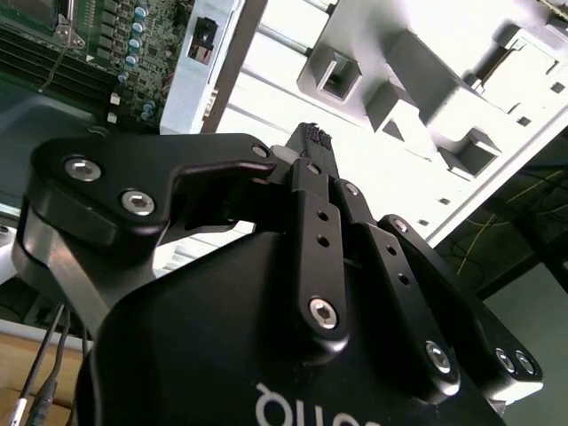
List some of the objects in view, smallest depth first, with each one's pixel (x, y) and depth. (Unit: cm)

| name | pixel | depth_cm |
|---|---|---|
| green circuit board | [137, 43] | 29.1 |
| white metal panel | [234, 121] | 36.6 |
| white metal panel | [392, 179] | 41.5 |
| black cable | [25, 391] | 46.2 |
| black cable | [43, 398] | 50.3 |
| black cable | [550, 212] | 149.6 |

